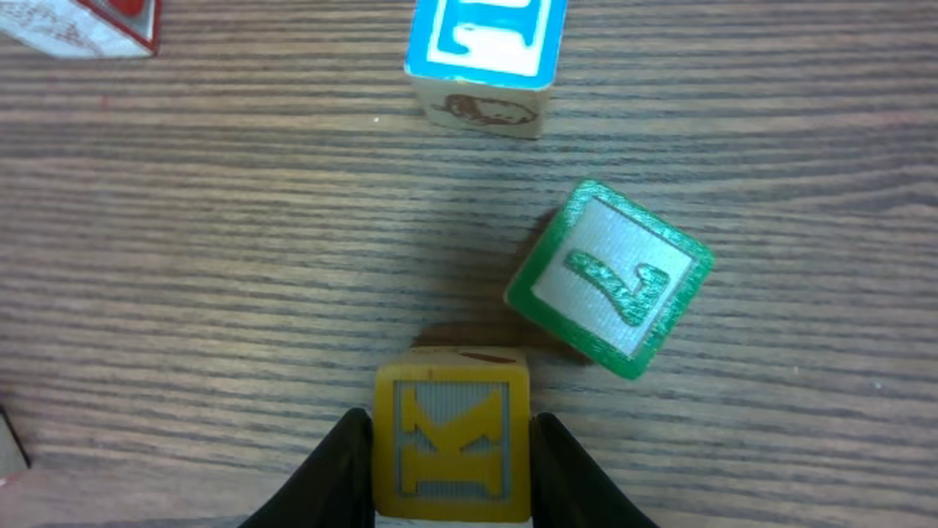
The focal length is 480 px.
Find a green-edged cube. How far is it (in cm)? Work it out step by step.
Location: (610, 276)
Endpoints: (543, 235), (676, 320)
Span in the image = √((676 − 543)² + (320 − 235)²) = 158 px
Real span ≈ 2.9 cm
Distance from the camera = focal length × real span / span in the image = 480 × 2.9 / 158 = 8.8 cm
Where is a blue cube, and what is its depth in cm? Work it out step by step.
Location: (479, 66)
Endpoints: (409, 48), (554, 70)
Span in the image = √((554 − 409)² + (70 − 48)²) = 147 px
Real span ≈ 2.9 cm
Distance from the camera = focal length × real span / span in the image = 480 × 2.9 / 147 = 9.5 cm
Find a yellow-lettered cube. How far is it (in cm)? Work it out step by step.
Location: (450, 475)
Endpoints: (374, 434), (528, 434)
Span in the image = 528 − 374 = 154 px
Real span ≈ 2.8 cm
Distance from the camera = focal length × real span / span in the image = 480 × 2.8 / 154 = 8.7 cm
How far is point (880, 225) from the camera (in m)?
0.11
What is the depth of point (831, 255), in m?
0.12
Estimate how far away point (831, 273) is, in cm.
11.5
